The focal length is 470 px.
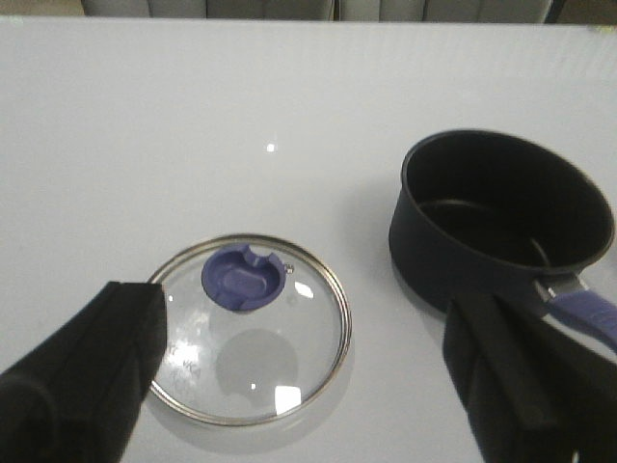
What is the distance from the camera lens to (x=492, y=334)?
0.10m

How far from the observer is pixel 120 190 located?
0.48 m

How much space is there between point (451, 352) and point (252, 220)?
371 mm

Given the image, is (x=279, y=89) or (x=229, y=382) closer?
(x=229, y=382)

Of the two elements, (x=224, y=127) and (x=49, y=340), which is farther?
(x=224, y=127)

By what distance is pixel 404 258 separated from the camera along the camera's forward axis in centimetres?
41.0

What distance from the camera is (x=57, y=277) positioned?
0.40 m

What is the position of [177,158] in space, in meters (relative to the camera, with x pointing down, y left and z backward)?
(-0.059, 0.144, -0.525)

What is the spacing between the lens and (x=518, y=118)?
65.4cm

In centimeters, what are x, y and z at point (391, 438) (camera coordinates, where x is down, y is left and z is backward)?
(15.6, -5.7, -33.1)

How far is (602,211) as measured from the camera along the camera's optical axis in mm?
385

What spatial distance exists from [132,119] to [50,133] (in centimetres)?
8.8

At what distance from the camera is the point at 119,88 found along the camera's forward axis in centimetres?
61.4

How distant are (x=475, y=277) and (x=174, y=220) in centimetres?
27.7

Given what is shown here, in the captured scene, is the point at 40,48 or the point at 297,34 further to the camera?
the point at 297,34

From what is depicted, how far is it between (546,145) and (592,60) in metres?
0.30

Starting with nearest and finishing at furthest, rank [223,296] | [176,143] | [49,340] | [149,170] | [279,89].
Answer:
[49,340]
[223,296]
[149,170]
[176,143]
[279,89]

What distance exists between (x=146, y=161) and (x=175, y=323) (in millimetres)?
212

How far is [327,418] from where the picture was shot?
33.7cm

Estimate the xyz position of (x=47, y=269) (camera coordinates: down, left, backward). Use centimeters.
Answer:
(4.8, 22.0, -40.5)

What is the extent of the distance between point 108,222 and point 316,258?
0.653ft

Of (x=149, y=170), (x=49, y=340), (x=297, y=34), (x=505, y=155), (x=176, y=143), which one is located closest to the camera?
(x=49, y=340)

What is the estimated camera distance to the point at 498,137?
447mm
